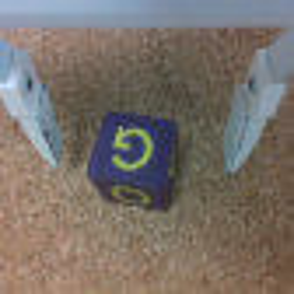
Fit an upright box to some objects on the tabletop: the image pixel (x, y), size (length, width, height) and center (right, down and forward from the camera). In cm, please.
- purple cube: [131, 162], [3.6, 3.4, 3.5], [-0.4, 0.9, 17.7] cm

